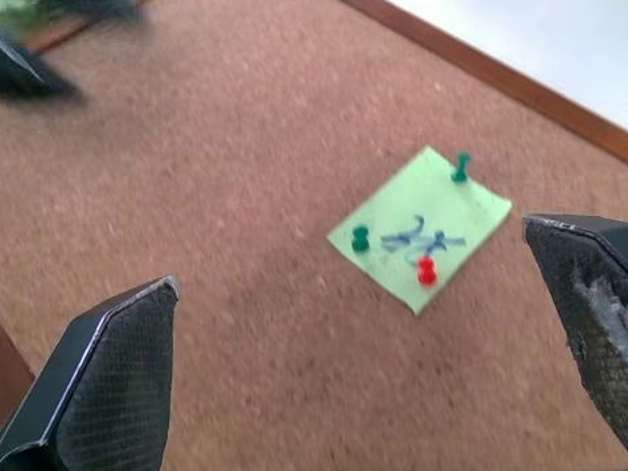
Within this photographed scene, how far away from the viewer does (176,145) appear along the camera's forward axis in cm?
26.6

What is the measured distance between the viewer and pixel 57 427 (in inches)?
2.41

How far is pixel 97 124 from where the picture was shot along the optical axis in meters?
0.273

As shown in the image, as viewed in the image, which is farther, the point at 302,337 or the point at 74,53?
the point at 74,53

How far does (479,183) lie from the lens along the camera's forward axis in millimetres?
260

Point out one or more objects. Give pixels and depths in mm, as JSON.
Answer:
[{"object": "green note", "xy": [419, 226], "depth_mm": 242}]

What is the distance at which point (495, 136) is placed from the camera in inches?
10.96

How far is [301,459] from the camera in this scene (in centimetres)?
18.5

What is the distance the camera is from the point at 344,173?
259 mm

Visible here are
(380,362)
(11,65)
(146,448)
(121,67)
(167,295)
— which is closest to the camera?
(146,448)

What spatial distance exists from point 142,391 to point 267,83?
9.38 inches

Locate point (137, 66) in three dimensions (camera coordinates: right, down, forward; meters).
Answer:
(-0.101, -0.097, 0.301)

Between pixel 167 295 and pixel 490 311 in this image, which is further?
pixel 490 311

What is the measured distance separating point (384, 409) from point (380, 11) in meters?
0.247

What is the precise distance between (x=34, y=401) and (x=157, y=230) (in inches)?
6.97

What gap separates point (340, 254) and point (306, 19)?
0.171 metres

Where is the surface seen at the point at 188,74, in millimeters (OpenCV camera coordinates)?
(-71, -91, 297)

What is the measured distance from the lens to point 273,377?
0.201 metres
